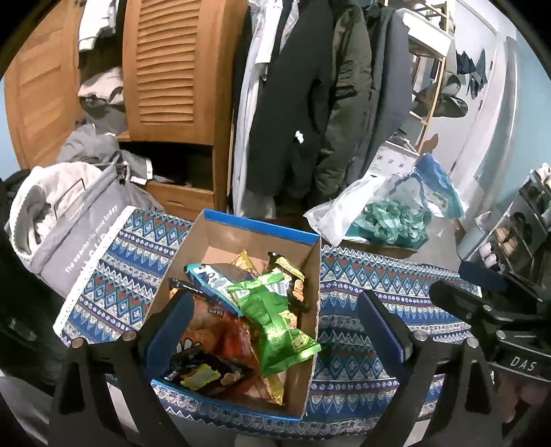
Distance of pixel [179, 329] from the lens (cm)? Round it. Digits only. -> 9
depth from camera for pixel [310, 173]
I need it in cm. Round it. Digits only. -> 62
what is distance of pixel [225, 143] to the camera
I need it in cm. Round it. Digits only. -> 73
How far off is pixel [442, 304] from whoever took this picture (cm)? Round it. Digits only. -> 11
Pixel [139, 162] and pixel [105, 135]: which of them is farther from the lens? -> pixel [139, 162]
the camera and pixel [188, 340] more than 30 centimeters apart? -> no
